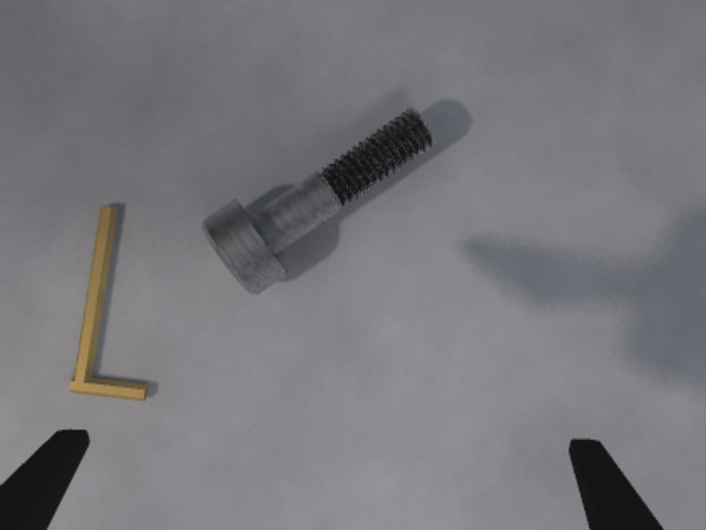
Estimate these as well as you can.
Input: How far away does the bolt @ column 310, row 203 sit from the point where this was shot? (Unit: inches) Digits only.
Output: 8.8
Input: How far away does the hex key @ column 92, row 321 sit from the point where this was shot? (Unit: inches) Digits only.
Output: 9.3
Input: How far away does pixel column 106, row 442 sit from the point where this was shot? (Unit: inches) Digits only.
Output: 9.5
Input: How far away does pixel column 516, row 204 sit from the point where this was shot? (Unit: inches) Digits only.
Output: 9.8
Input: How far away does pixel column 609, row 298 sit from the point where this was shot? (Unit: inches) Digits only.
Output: 9.8
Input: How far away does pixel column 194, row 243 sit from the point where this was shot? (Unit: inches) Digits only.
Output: 9.6
